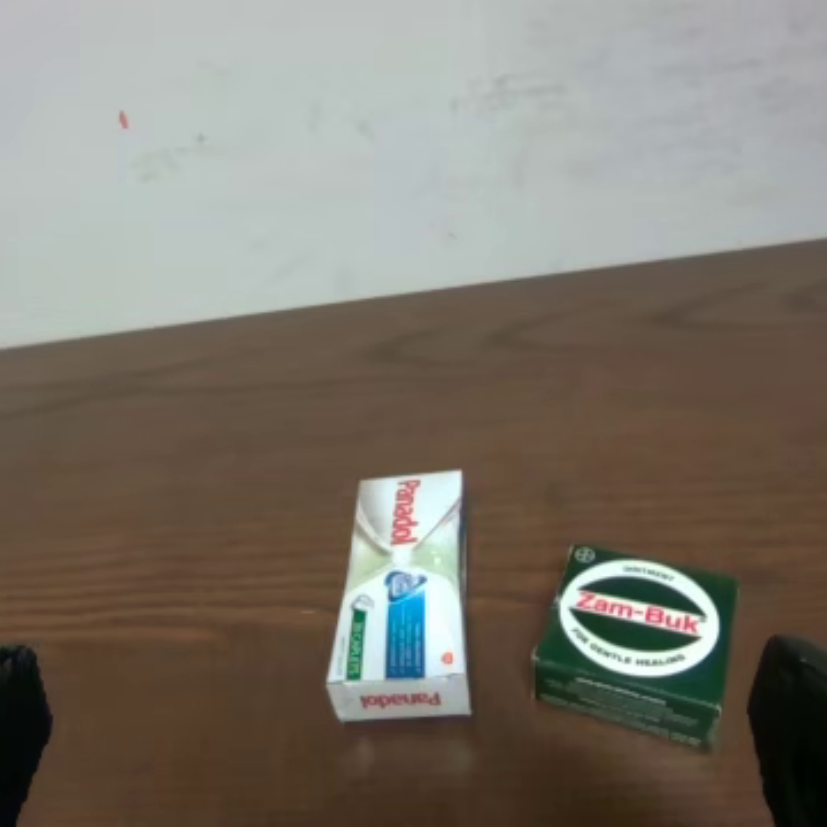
Within the frame, could more equal-width items be lined up side by side to the left of the green Zam-Buk box near x=637, y=635 than to its right?
yes

Pulling the green Zam-Buk box near x=637, y=635 toward the side edge of the photo it's farthest from: right or left?
left

